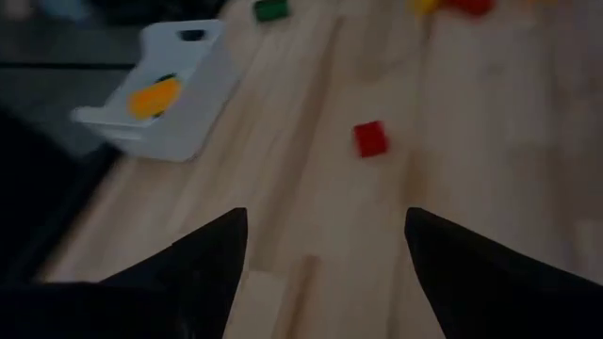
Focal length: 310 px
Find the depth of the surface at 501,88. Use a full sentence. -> The depth of the surface at 501,88 is 35.3 cm.
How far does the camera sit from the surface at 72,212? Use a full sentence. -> In this image, the depth of the surface at 72,212 is roughly 38.1 cm.
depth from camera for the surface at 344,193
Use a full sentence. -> In this image, the depth of the surface at 344,193 is roughly 32.2 cm.
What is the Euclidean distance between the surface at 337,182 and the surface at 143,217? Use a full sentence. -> In the real scene, the surface at 337,182 and the surface at 143,217 are separated by 23.6 cm, point to point.
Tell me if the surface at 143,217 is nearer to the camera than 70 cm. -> yes
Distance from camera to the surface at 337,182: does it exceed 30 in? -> no
